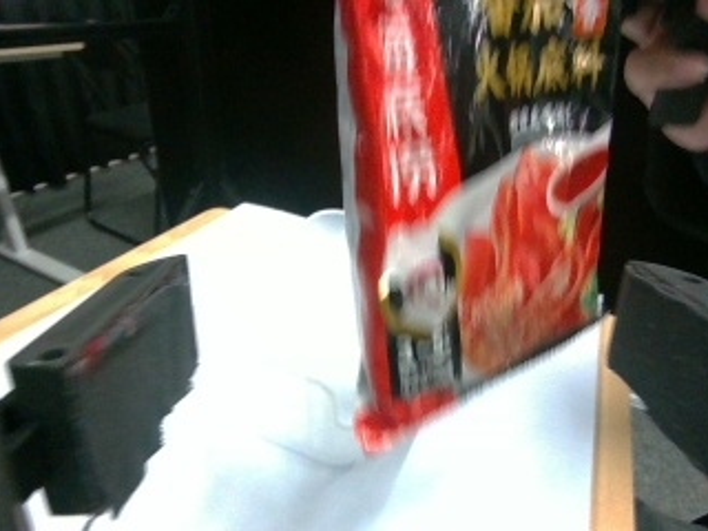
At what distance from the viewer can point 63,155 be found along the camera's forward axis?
2.358m

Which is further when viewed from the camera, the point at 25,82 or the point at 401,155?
the point at 25,82

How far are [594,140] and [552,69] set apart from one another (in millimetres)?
38

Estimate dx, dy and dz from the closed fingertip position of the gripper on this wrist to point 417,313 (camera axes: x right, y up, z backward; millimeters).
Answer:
(12, -10, -61)

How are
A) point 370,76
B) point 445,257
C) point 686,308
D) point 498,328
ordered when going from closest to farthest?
point 686,308 → point 370,76 → point 445,257 → point 498,328

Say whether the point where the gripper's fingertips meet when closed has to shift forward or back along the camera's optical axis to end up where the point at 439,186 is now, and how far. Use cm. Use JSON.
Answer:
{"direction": "forward", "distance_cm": 5.4}

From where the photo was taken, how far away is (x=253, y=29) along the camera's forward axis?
4.338 feet

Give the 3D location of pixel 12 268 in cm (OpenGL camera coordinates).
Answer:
(-123.3, -1.2, -173.1)

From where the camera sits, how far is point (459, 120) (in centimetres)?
16.7

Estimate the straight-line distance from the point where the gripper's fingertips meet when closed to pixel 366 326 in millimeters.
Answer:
62

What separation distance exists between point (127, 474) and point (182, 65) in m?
1.638

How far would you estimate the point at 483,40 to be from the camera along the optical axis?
0.546 feet

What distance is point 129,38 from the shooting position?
1357 mm

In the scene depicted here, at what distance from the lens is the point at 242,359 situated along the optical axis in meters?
0.437

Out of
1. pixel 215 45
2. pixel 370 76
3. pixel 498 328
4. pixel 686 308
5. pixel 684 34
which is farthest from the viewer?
pixel 215 45

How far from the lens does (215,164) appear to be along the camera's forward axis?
162.8cm

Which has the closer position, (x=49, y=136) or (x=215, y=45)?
(x=215, y=45)

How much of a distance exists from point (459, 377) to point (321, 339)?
286 millimetres

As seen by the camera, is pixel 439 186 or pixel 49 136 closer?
pixel 439 186

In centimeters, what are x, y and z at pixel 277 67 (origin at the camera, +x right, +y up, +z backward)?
(-21.0, 54.5, -132.1)

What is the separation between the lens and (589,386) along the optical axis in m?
0.433

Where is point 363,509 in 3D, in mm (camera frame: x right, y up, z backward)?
(7, -164, -320)

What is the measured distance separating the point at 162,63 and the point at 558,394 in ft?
4.926

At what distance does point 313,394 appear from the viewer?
404 millimetres

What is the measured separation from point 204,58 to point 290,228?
1024mm

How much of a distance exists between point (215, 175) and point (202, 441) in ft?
4.621

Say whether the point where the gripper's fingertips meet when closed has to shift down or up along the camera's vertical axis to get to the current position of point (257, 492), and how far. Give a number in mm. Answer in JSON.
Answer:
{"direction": "down", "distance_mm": 148}
